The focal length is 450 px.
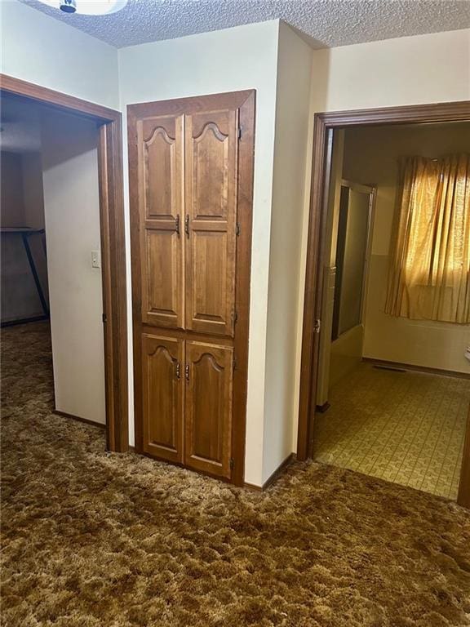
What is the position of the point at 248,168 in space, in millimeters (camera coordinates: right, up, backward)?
(67, 723, -2260)

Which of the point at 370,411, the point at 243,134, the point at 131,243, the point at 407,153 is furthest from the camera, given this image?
the point at 407,153

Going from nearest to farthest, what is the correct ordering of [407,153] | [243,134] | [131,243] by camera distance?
[243,134]
[131,243]
[407,153]

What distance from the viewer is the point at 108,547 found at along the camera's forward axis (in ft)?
6.86

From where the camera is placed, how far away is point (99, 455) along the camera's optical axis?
2.91m

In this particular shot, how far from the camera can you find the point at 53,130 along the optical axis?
2.99 m

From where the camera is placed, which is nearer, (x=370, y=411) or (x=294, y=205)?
(x=294, y=205)

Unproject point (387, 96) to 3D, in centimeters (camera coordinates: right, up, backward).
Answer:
(79, 113, -236)

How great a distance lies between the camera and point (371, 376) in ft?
15.1

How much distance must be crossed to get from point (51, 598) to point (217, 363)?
50.8 inches

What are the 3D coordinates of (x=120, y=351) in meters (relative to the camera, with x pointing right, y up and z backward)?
(-0.72, -0.24, -2.83)

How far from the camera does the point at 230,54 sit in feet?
7.37

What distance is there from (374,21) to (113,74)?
1.40 meters

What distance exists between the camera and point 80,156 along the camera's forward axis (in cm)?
292

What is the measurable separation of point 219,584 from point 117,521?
25.7 inches

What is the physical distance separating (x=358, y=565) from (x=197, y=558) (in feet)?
2.37

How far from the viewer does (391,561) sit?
6.77 ft

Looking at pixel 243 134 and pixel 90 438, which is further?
pixel 90 438

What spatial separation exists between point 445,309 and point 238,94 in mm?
3285

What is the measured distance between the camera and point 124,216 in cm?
268

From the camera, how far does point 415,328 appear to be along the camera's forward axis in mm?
4773

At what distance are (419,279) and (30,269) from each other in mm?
5347

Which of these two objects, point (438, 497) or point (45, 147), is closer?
point (438, 497)
